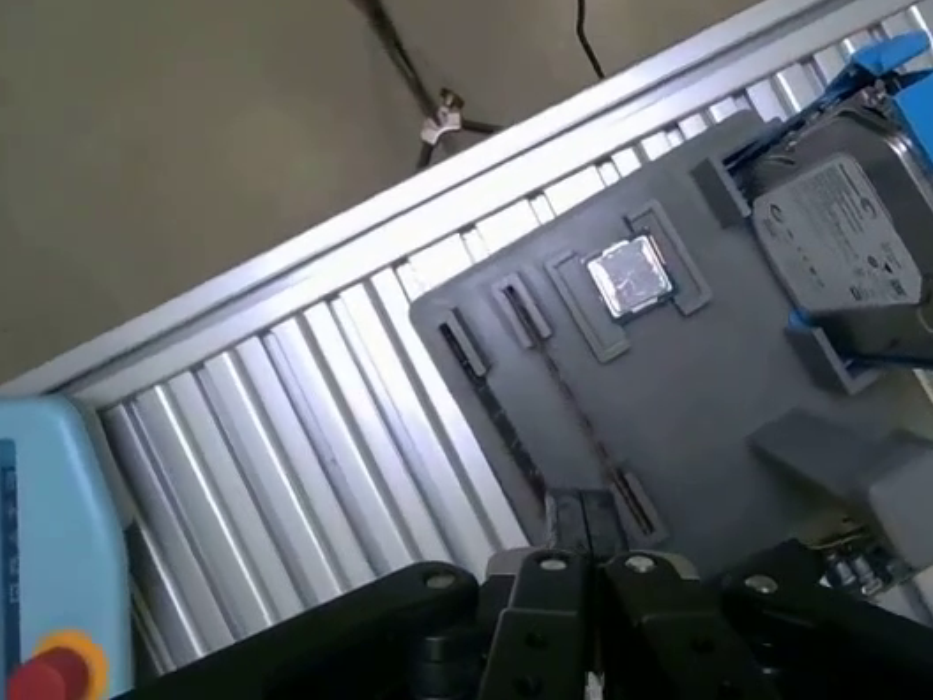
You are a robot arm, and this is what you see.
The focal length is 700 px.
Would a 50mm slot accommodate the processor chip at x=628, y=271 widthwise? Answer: Yep
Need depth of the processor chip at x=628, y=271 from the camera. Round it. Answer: Looks like 13in.
